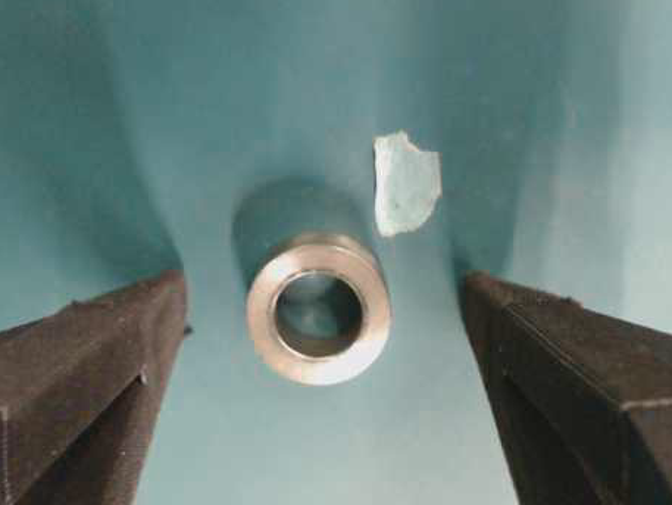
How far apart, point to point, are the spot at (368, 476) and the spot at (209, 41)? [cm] roughly 8.6 cm
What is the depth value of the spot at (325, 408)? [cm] 17.6 cm from the camera.
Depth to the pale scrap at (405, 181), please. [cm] Close to 16.4 cm.
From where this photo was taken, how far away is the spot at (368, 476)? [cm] 17.9 cm from the camera.
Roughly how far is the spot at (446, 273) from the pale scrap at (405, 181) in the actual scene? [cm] That's roughly 1.8 cm.
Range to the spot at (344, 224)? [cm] Looks like 16.7 cm.
